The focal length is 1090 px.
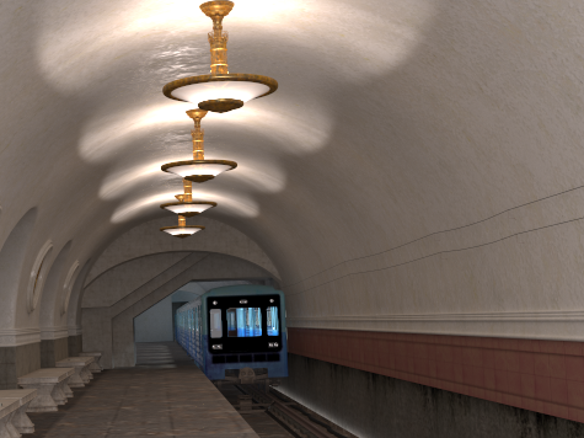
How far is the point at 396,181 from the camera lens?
44.2 feet

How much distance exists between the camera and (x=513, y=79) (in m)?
8.71

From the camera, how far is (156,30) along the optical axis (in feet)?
33.0

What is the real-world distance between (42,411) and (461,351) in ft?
20.9

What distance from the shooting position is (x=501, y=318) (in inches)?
445

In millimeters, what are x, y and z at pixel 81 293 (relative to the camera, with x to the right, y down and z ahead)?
(-5500, 1950, 28168)

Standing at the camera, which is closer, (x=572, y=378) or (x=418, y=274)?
(x=572, y=378)

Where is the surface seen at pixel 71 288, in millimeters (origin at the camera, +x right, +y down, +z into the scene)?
(-5075, 1605, 24810)

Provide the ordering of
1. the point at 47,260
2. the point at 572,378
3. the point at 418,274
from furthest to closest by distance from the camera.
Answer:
the point at 47,260 > the point at 418,274 > the point at 572,378

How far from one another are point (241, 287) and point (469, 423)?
1565cm

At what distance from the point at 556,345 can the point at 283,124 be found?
578cm

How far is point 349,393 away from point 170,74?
10.4 m

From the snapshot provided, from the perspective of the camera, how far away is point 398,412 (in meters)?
16.7

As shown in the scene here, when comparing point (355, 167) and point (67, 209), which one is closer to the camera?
point (355, 167)

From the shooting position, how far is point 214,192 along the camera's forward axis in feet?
76.1

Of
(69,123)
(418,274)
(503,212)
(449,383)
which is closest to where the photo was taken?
(503,212)

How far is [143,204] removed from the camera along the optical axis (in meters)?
24.1

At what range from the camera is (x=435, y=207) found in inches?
498

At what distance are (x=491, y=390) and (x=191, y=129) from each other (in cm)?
616

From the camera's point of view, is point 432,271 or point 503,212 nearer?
point 503,212

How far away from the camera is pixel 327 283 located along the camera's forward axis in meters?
21.8

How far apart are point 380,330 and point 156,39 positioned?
8049 mm

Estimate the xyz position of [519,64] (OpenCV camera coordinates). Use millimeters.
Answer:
(1682, -1150, 8421)
